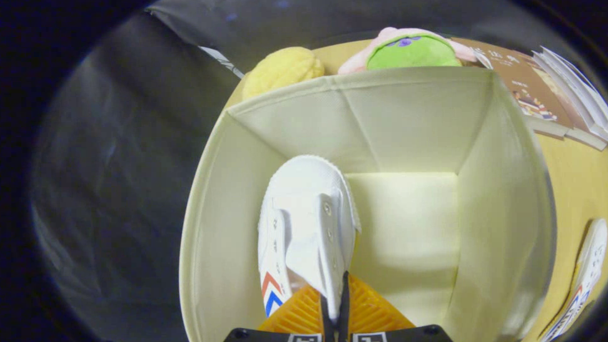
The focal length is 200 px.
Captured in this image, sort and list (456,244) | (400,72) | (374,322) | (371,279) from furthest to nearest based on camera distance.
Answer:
1. (371,279)
2. (456,244)
3. (400,72)
4. (374,322)

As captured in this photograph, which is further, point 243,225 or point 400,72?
point 243,225

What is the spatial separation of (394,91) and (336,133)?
7.3 cm

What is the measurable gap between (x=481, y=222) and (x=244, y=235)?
20.6 cm

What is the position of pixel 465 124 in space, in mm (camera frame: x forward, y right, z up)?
(114, 115, 46)

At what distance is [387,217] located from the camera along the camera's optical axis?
0.721ft

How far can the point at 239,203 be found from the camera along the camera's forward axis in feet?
0.567

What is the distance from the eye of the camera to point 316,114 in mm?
155

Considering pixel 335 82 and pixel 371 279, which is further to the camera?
pixel 371 279

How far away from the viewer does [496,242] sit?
0.264 feet

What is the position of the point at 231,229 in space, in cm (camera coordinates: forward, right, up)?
(16.2, -6.3, -5.4)

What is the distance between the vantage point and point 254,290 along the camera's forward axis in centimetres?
16.5

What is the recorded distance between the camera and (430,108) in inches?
4.48

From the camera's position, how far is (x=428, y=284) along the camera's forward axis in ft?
0.545

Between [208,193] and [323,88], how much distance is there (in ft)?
0.389

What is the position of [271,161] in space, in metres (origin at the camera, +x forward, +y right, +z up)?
(0.215, -0.035, 0.012)

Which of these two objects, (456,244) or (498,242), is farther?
(456,244)

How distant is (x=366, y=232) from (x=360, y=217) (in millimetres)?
23

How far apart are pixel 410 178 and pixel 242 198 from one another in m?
0.185

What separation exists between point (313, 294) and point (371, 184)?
174 millimetres

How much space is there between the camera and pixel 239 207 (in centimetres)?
17.2

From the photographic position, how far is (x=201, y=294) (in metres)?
0.119

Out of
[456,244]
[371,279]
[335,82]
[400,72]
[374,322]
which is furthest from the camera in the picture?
[371,279]
